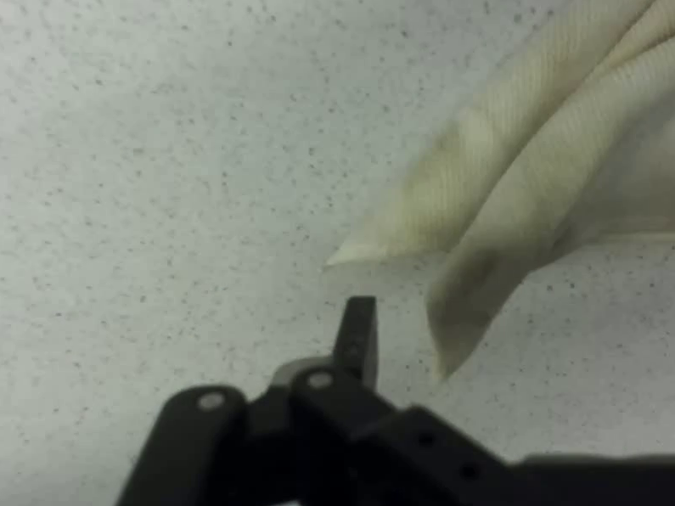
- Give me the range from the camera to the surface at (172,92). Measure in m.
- The camera is 0.217 metres from the surface at (172,92).
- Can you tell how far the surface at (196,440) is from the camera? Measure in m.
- Close to 0.103 metres.
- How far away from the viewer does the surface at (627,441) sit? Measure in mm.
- I'd say 314 millimetres.
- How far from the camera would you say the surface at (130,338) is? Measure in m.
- About 0.273 metres.
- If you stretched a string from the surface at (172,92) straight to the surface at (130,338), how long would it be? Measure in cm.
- 11.0 centimetres
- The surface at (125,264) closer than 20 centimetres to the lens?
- Nope
